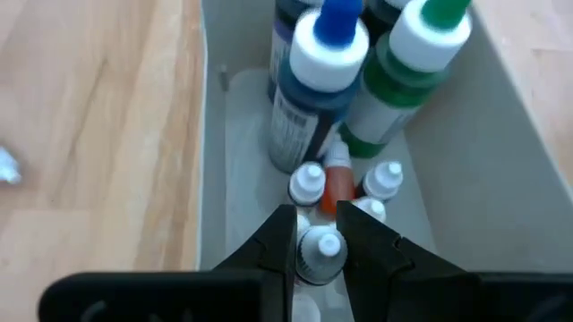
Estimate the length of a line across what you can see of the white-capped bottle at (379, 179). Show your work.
Physical size ~ 1.7 cm
Edges: (365, 177), (400, 184)
Apparent size = sqrt((400 - 365)**2 + (184 - 177)**2) = 36 px
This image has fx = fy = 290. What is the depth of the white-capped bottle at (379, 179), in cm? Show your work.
Depth = focal length * physical size / apparent size = 290 * 1.7 / 36 = 13.7 cm
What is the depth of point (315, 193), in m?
0.137
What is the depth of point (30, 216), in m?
0.158
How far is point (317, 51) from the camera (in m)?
0.099
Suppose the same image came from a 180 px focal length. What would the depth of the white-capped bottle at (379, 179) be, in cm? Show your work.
Depth = focal length * physical size / apparent size = 180 * 1.7 / 36 = 8.5 cm
